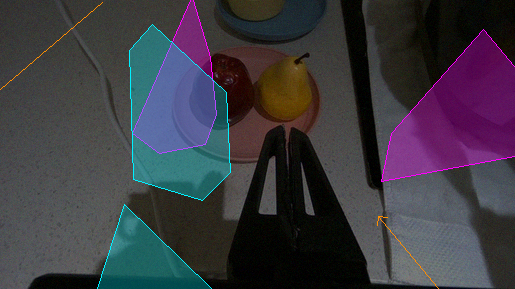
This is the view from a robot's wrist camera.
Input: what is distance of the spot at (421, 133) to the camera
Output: Roughly 34.6 cm
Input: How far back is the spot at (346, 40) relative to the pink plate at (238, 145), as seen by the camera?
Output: Roughly 11.3 cm
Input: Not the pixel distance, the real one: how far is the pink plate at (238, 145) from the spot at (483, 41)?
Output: Roughly 29.4 cm
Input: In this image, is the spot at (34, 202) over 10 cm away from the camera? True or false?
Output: True
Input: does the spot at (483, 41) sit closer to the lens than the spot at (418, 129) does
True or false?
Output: True
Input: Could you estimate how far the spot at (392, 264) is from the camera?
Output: Roughly 27.2 cm
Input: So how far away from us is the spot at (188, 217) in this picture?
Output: Roughly 30.0 cm
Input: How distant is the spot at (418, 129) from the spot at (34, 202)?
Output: Roughly 49.0 cm
